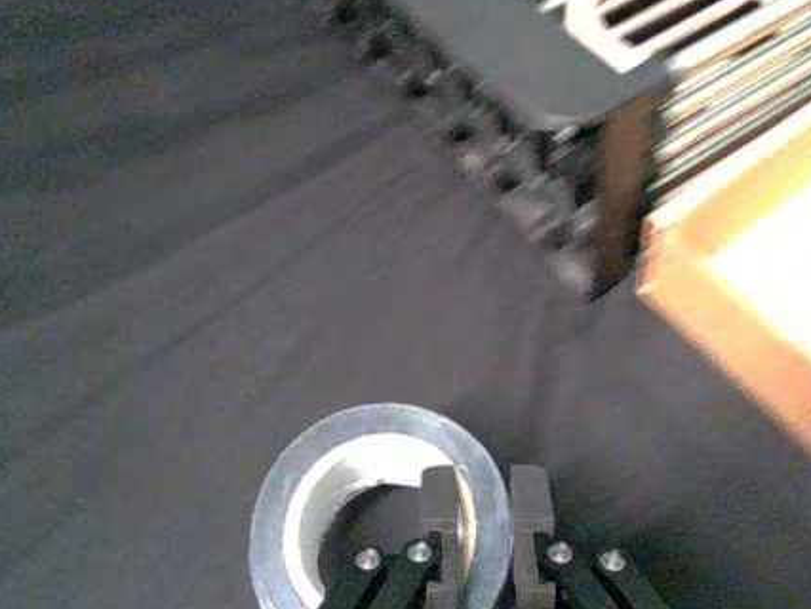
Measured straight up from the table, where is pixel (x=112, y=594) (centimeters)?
0.0 centimetres
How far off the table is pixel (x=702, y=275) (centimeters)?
2.9 centimetres
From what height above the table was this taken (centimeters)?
21.2 centimetres
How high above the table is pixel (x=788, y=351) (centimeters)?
2.9 centimetres
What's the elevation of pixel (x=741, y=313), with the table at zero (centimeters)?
2.7 centimetres
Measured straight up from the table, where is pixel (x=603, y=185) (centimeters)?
5.6 centimetres
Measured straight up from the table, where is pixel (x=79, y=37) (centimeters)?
0.0 centimetres
